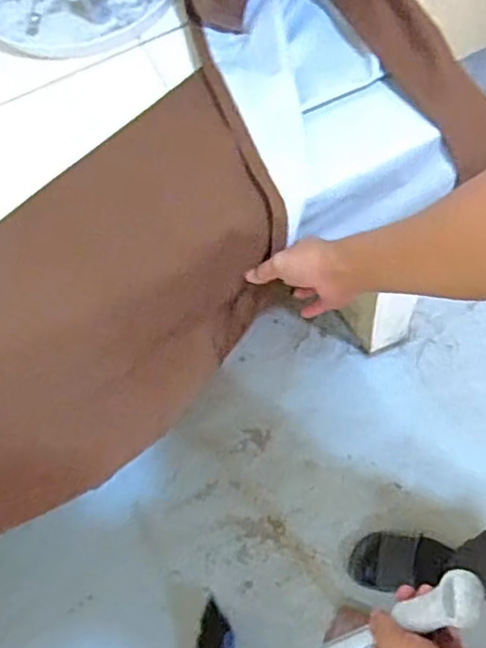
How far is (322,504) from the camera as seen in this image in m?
1.342

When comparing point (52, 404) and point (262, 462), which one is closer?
point (52, 404)

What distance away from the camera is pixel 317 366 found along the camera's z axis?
1.432m

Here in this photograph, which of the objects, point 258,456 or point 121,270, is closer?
point 121,270

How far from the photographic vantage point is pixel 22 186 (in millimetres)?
748

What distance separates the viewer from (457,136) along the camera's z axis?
0.728m

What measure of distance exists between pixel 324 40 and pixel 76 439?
26.01 inches

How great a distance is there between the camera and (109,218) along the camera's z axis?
0.776 m

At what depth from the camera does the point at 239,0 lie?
764 mm

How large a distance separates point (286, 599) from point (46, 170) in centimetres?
96.6

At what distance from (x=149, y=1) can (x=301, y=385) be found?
2.838 ft

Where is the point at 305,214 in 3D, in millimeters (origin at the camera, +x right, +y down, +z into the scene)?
(73, -127, 712)

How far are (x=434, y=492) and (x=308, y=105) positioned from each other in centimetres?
92.3

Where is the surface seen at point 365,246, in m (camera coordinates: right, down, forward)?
(0.112, -0.071, 0.556)

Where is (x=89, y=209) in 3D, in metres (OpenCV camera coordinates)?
(-0.183, -0.139, 0.767)

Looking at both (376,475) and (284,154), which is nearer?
(284,154)

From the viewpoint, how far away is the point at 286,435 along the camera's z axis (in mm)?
1397

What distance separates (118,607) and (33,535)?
221 millimetres

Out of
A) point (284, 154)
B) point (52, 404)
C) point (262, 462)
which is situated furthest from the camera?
point (262, 462)

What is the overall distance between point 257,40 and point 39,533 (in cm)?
103.9

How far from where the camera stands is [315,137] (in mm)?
727

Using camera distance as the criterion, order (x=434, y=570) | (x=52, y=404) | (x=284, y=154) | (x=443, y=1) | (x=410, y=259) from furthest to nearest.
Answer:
(x=443, y=1)
(x=434, y=570)
(x=52, y=404)
(x=284, y=154)
(x=410, y=259)

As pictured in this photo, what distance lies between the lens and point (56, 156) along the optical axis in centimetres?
75.6
